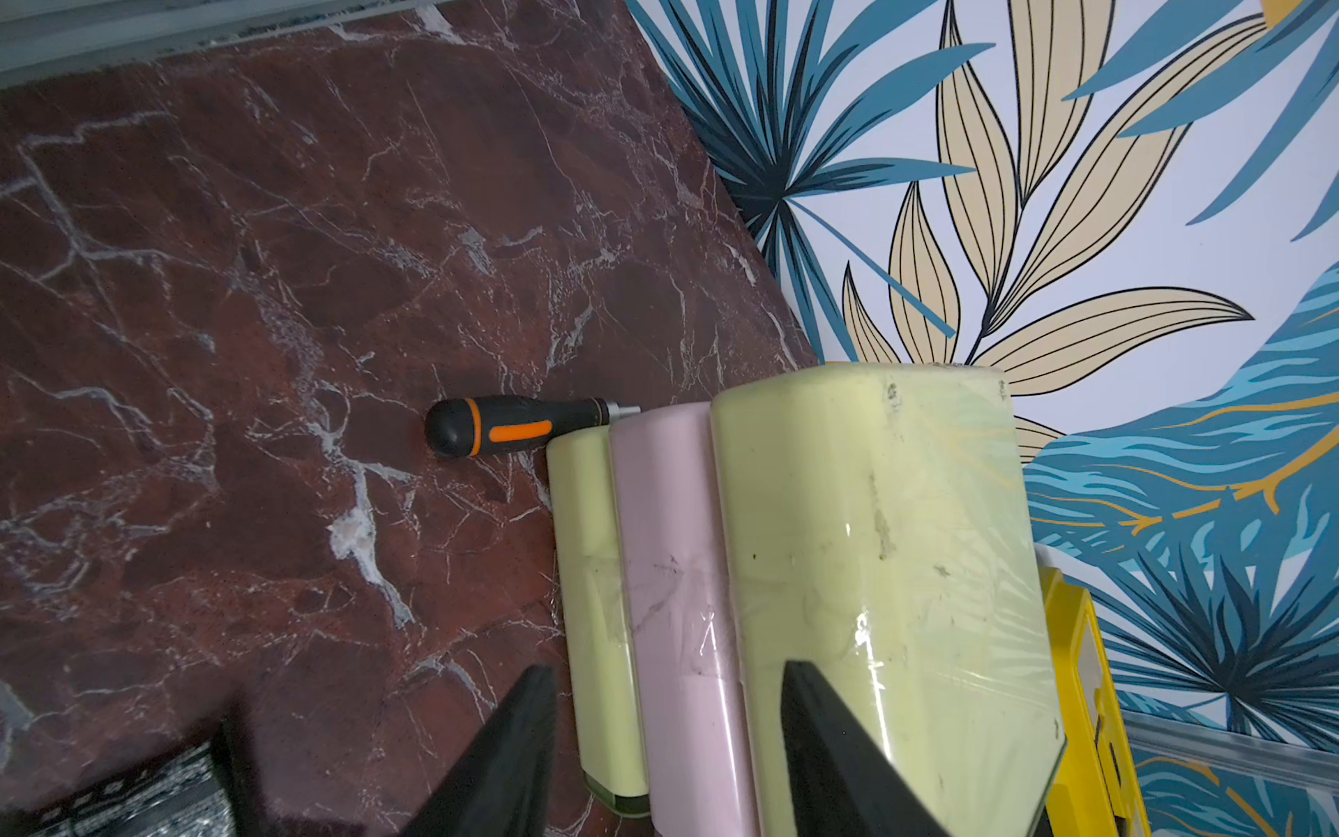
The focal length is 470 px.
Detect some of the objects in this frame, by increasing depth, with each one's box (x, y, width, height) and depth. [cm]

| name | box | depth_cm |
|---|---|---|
| yellow plastic object | [712, 363, 352, 474] | 15.6 |
| pink plastic container | [610, 403, 149, 434] | 20.9 |
| yellow plastic object | [547, 427, 102, 389] | 26.2 |
| black orange screwdriver | [425, 395, 215, 63] | 27.6 |
| yellow plastic object | [1041, 568, 109, 269] | 45.9 |

